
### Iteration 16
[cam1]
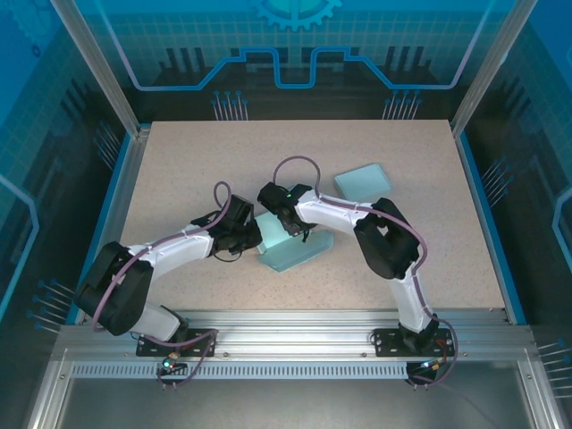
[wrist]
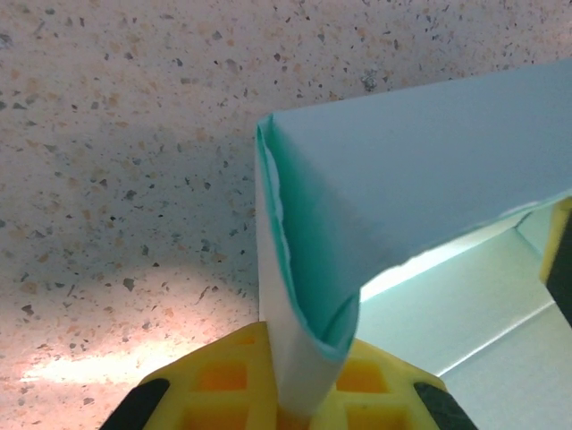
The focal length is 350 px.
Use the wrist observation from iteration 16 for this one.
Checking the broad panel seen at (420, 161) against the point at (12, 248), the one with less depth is the broad panel seen at (420, 161).

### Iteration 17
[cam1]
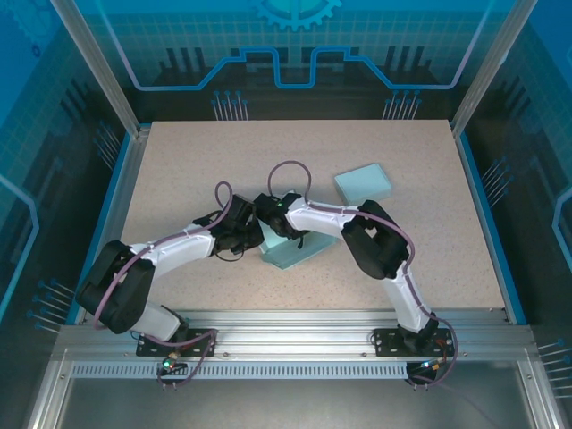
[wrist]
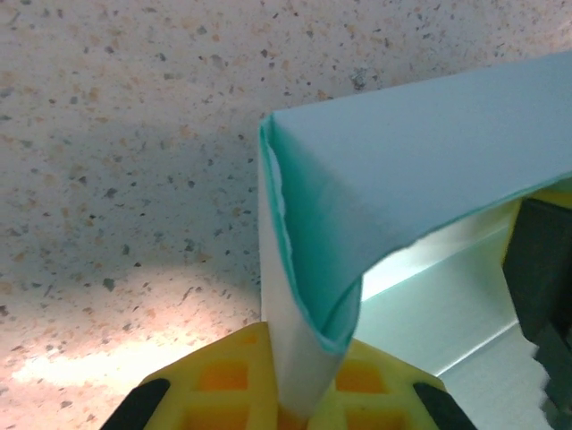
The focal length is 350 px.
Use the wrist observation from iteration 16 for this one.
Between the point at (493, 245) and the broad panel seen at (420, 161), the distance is 13.3cm.
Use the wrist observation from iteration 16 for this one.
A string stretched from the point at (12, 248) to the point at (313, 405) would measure 9.5cm.
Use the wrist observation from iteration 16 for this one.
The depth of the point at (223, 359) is 7.1cm.
